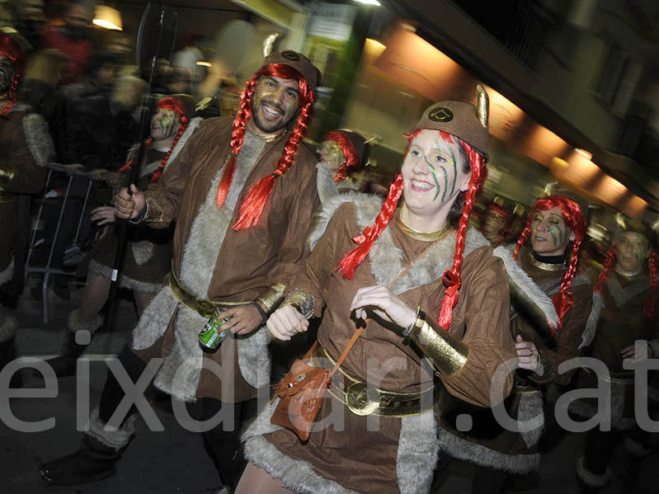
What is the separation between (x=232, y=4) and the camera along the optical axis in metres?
10.1

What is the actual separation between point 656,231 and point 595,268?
1.20 metres

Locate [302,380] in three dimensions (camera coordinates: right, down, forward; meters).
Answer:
(-0.11, 0.54, 2.58)

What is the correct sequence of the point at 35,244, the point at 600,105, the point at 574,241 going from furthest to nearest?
the point at 600,105 → the point at 35,244 → the point at 574,241

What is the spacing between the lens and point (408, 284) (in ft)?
8.45

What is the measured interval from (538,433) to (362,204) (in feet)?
7.35

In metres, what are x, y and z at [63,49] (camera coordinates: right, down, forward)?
(-2.93, -2.18, 6.97)

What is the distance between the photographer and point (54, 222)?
22.8ft

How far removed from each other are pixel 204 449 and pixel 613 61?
63.0ft

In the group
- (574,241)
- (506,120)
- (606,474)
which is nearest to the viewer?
(574,241)

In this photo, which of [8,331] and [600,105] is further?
[600,105]

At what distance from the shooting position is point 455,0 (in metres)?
11.4

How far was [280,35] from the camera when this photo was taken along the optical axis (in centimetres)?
397

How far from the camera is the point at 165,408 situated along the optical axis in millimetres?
5149

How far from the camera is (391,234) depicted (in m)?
2.73

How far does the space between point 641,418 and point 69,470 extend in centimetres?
502

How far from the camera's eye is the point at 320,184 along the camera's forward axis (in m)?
3.52

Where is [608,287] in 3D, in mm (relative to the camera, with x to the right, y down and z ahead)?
(2492, 361, 5648)

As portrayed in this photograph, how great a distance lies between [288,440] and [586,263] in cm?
380

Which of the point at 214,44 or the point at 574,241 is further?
the point at 214,44

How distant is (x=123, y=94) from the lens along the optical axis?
6.84 m

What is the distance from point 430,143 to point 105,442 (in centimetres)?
253

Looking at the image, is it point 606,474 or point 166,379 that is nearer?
point 166,379
